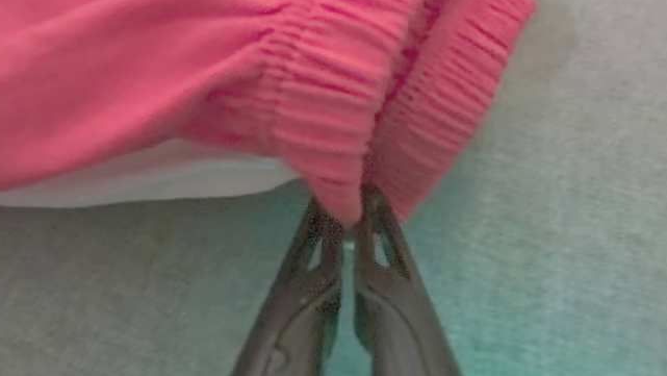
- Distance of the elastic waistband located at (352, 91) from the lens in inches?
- 3.5 in
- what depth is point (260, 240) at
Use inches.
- 4.9 in
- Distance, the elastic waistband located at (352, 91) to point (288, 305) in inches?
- 1.5 in
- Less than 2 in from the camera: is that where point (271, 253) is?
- no
